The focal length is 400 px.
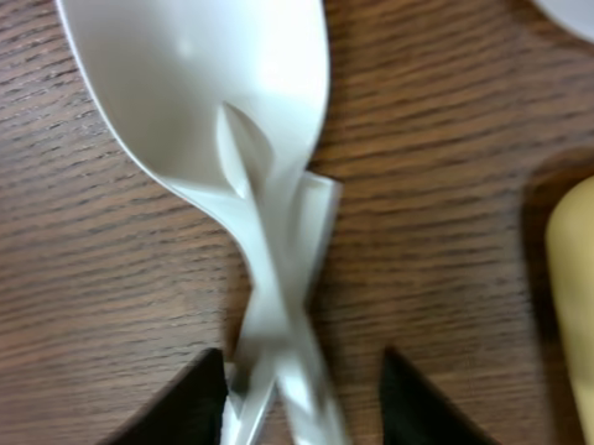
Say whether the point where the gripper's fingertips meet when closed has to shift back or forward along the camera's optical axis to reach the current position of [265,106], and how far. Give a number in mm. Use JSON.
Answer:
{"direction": "back", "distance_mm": 22}

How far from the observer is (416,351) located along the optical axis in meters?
0.10

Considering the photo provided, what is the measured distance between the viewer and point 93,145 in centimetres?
8.3

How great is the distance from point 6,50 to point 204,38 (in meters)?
0.04

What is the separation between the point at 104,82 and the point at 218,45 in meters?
0.02

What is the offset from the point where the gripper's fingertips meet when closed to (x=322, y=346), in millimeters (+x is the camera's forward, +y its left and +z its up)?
(3, -5, 4)

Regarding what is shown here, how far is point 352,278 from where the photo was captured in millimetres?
90

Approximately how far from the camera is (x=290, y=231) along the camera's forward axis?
8.1 centimetres

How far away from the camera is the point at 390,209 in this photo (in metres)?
0.08

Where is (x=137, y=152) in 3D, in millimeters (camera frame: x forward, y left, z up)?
(76, 30, 13)

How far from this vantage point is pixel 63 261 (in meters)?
0.10

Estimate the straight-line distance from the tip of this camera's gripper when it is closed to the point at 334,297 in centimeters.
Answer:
1.9

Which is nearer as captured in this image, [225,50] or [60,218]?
[225,50]

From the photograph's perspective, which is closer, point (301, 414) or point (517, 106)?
point (517, 106)

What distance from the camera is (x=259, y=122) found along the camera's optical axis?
7.4cm

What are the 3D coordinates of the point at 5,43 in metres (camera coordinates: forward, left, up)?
(0.077, 0.056, 0.034)

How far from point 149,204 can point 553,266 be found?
8.4 centimetres

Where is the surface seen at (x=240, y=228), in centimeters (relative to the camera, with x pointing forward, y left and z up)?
(8.1, 1.1, -0.1)

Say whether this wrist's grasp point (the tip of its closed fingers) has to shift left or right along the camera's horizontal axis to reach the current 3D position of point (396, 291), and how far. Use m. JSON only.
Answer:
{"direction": "right", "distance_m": 0.021}

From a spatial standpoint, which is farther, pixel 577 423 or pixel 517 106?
pixel 577 423

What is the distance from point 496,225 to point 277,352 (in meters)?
0.06

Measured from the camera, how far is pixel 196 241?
90 mm

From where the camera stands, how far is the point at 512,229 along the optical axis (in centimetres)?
8.1

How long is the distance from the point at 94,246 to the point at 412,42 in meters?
0.08

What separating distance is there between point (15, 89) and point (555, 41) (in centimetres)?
10.1
